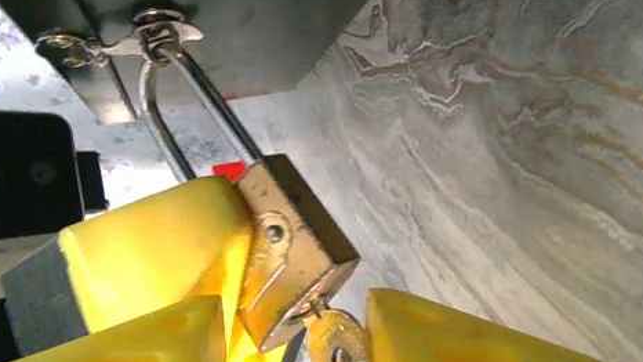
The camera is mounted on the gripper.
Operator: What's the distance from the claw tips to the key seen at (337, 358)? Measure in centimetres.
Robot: approximately 1.2 cm
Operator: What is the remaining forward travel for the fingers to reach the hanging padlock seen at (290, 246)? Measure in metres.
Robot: approximately 0.008 m
